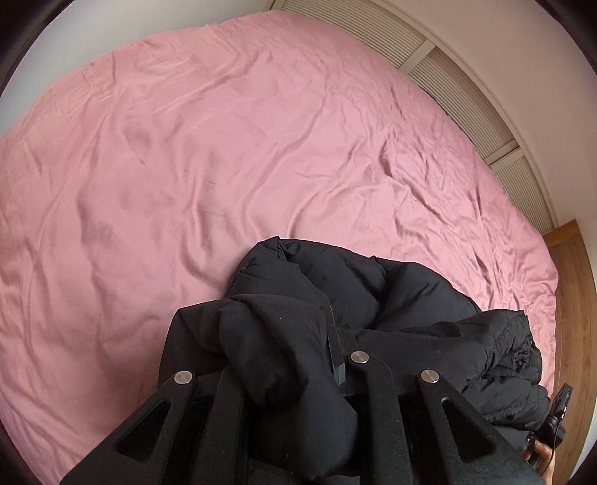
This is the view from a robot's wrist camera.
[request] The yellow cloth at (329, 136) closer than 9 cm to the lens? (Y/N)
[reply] I'd need a view that shows the yellow cloth, and this one doesn't.
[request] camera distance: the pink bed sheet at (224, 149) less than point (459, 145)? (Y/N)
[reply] Y
